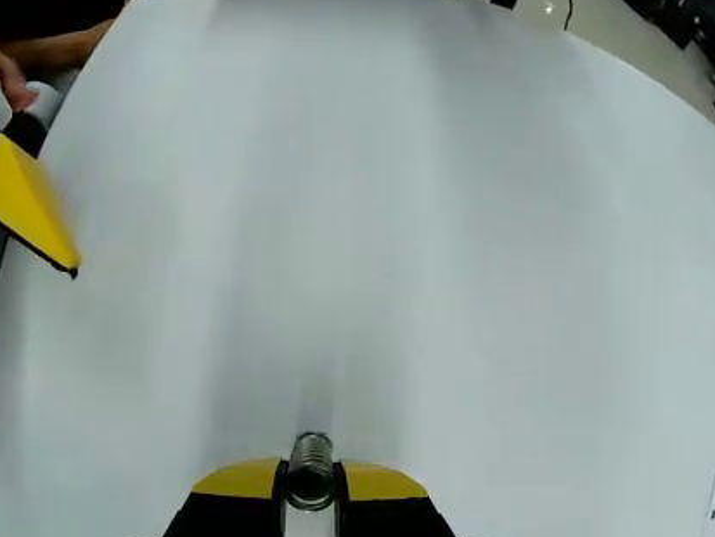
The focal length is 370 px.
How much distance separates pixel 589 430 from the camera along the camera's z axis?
16.6 centimetres

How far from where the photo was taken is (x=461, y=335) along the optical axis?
0.174 metres

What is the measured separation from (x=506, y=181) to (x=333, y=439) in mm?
175

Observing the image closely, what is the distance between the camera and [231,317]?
0.163 m

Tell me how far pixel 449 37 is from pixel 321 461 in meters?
0.308

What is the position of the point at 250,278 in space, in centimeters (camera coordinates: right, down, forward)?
(-5.1, 0.4, 17.1)

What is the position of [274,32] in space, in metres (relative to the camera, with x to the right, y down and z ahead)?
(-0.056, -0.184, 0.235)

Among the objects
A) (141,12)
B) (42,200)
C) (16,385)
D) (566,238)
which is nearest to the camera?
(42,200)

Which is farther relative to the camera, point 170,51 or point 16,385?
point 170,51

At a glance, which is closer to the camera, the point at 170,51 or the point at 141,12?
the point at 170,51

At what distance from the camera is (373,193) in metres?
0.193

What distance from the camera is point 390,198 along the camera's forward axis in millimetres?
194

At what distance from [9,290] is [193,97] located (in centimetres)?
17.3

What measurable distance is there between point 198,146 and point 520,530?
28.2 cm

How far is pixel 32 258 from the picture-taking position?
15.8 cm

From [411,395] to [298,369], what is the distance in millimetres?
54

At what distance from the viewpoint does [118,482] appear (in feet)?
0.420

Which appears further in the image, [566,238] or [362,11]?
[362,11]

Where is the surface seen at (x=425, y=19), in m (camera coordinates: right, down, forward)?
(0.066, -0.214, 0.260)

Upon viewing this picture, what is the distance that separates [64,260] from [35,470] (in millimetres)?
153

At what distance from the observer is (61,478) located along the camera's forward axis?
0.398ft

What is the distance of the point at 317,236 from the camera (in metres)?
0.181

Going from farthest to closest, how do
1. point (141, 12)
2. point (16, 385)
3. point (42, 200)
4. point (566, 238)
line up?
point (141, 12), point (566, 238), point (16, 385), point (42, 200)
